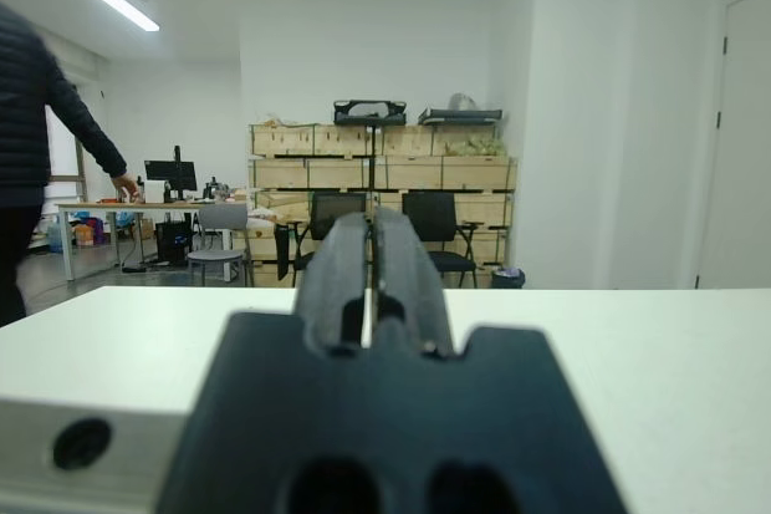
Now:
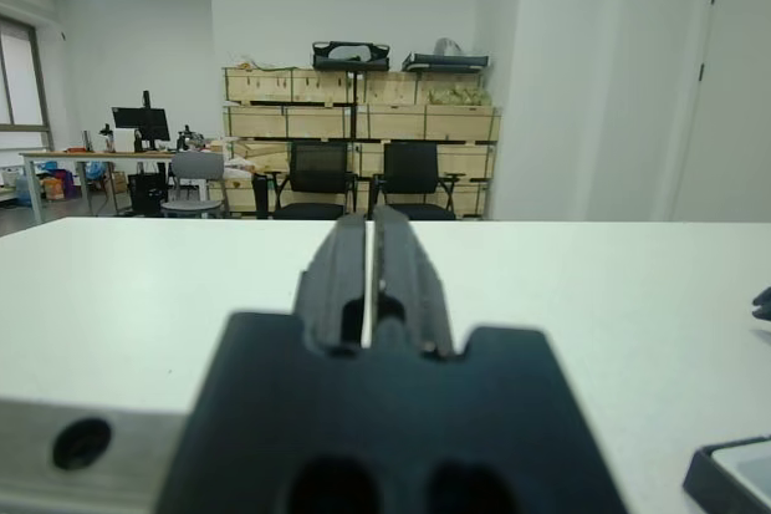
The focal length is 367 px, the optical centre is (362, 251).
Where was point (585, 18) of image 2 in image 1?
[596, 73]
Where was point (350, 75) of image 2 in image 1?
[368, 129]
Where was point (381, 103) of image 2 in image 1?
[398, 155]
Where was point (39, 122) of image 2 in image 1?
[75, 172]
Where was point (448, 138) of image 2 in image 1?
[465, 187]
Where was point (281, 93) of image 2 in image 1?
[303, 147]
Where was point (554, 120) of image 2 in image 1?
[571, 169]
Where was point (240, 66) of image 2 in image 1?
[266, 123]
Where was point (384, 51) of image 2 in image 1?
[401, 107]
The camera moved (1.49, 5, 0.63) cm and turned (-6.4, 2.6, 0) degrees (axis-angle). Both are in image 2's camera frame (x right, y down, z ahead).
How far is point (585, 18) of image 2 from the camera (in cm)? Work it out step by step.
Match in image 1: (596, 73)
Lens distortion: small
With the camera's turn undone = (596, 73) rotated by (6.4, -2.6, 0) degrees = (587, 25)
Disparity in y = 25 - 18 = 7 px, too small to triangulate
Estimated depth ≈ 227.2 cm
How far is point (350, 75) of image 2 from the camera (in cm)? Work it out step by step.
Match in image 1: (368, 129)
Lens distortion: small
With the camera's turn undone = (368, 129) rotated by (6.4, -2.6, 0) degrees = (351, 81)
Disparity in y = 81 - 75 = 6 px, too small to triangulate
Estimated depth ≈ 284.5 cm
